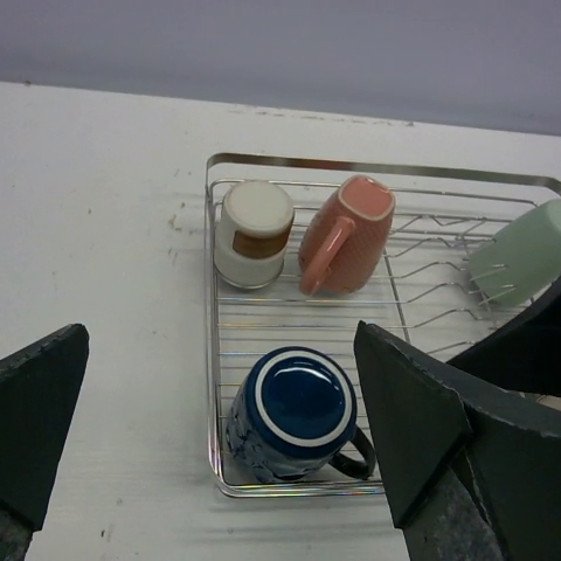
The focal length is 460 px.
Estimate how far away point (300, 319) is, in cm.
48.1
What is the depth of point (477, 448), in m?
0.08
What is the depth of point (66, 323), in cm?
44.0
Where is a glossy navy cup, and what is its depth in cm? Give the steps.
Pixel: (293, 411)
Opposite edges: (296, 347), (301, 477)
Size in the image = √((301 - 296)² + (477 - 347)²) = 130 px
Real size ≈ 9.3 cm
Depth = focal length × real size / size in the image = 460 × 9.3 / 130 = 32.9 cm
